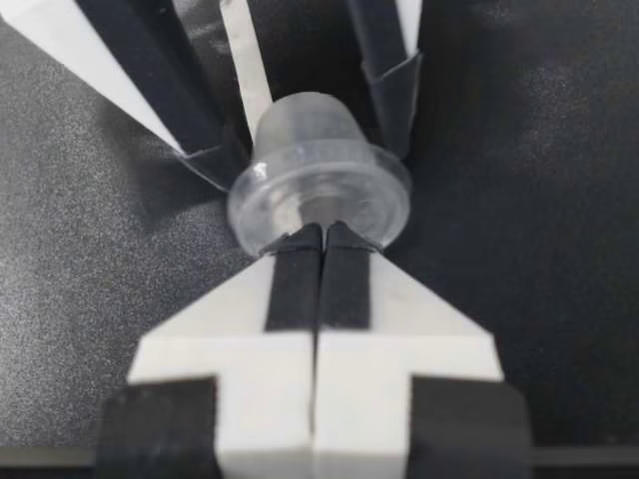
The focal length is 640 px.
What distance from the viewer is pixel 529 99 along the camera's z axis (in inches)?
7.28

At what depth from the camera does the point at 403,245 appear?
183 millimetres

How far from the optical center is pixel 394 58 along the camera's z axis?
14.5 centimetres

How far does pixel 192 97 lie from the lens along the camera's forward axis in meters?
0.138

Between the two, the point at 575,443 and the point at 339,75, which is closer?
the point at 575,443

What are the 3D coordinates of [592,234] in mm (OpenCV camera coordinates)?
(75, -4, 173)

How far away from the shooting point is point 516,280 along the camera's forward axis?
0.174 metres

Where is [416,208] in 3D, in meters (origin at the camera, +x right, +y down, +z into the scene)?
(0.029, -0.012, 0.185)

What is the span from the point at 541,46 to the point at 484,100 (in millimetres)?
23

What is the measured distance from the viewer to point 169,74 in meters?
0.130

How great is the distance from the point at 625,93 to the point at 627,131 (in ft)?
0.038

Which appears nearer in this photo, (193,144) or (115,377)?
(193,144)

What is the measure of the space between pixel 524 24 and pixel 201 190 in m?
0.111

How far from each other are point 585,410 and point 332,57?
0.127 m

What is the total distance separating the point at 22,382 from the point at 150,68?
0.122 meters

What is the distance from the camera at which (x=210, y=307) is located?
0.079 m

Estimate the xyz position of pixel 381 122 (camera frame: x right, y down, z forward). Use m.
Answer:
(0.017, -0.033, 0.164)

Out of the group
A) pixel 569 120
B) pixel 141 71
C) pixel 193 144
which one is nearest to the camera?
pixel 141 71

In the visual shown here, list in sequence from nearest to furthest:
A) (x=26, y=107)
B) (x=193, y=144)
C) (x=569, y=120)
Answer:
1. (x=193, y=144)
2. (x=569, y=120)
3. (x=26, y=107)

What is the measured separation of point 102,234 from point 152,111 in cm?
8.0

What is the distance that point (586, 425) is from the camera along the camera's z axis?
16.2 cm

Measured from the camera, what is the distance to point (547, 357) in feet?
0.550

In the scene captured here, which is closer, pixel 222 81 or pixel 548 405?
pixel 548 405
